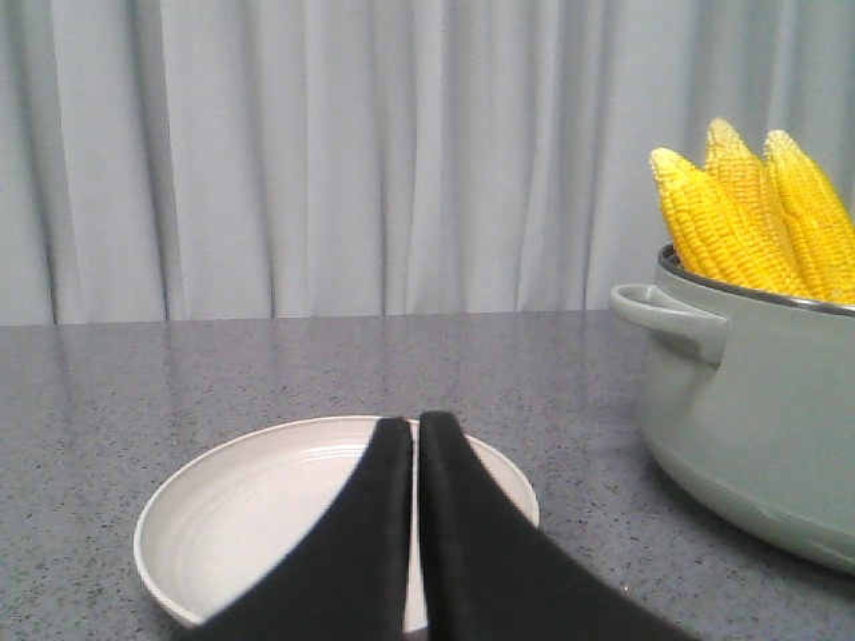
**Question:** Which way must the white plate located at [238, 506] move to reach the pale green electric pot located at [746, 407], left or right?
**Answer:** right

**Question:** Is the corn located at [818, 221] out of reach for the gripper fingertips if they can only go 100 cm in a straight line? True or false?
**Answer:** false

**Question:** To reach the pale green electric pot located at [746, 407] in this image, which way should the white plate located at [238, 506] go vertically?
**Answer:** up

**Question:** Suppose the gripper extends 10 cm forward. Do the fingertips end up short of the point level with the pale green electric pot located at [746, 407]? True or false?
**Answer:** true

